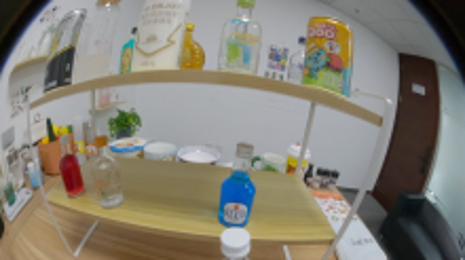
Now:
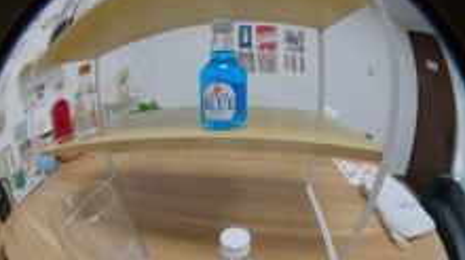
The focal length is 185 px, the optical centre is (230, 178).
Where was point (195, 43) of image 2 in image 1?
hidden
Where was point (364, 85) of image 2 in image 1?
hidden
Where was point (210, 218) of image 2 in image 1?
[205, 257]
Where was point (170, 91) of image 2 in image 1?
[148, 98]
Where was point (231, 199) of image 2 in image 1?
hidden
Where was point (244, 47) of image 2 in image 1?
hidden
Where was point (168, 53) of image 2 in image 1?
hidden
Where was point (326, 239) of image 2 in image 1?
out of view
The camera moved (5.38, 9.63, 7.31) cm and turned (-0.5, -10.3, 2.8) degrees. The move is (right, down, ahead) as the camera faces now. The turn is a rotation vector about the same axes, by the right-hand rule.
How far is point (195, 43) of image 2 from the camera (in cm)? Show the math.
In image 1: hidden, so can't triangulate
Estimated depth ≈ 154.2 cm
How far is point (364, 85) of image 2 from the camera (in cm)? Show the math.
In image 1: hidden, so can't triangulate
Estimated depth ≈ 145.8 cm
